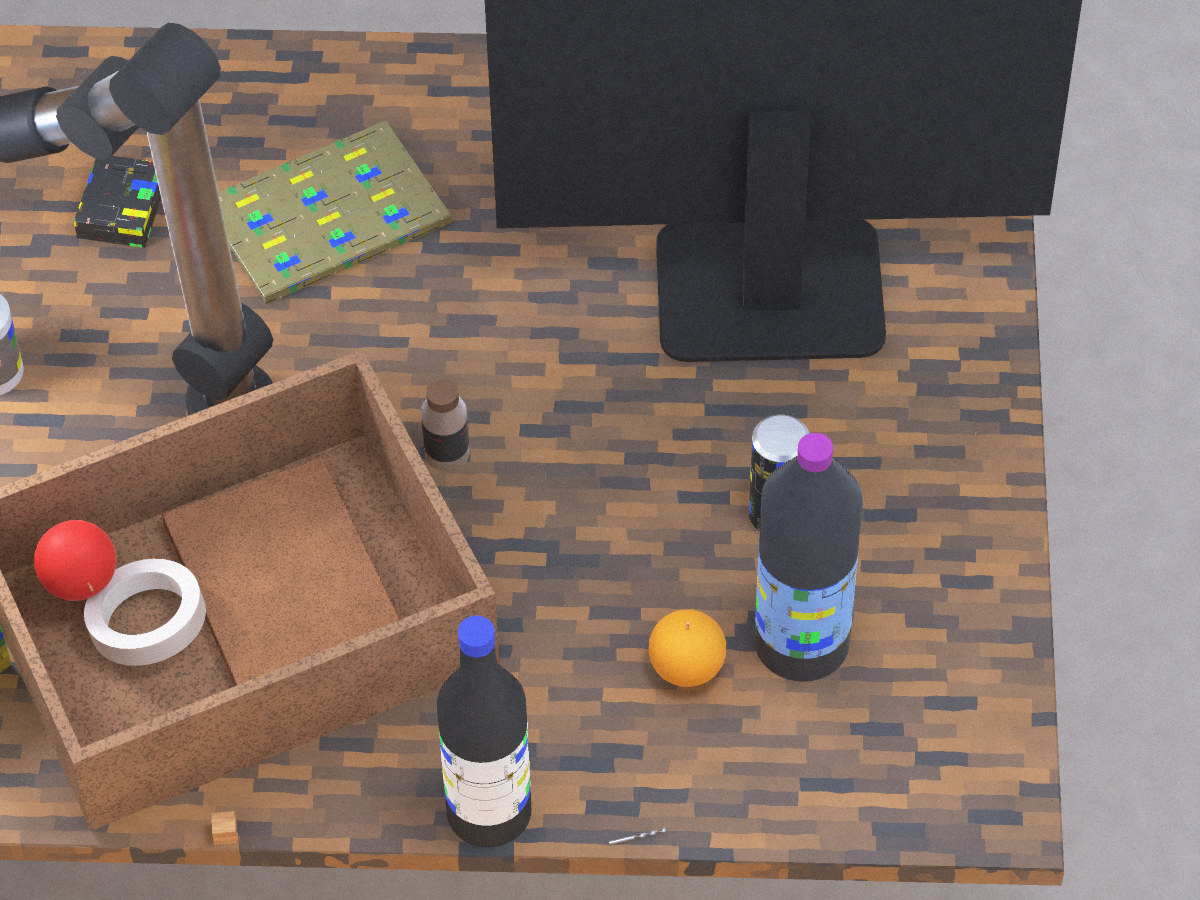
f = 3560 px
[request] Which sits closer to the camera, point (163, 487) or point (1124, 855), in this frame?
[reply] point (163, 487)
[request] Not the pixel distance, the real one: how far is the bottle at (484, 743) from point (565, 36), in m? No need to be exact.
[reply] 0.6
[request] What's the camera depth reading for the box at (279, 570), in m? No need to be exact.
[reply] 3.3
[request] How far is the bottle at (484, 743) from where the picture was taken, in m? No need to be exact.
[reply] 3.0
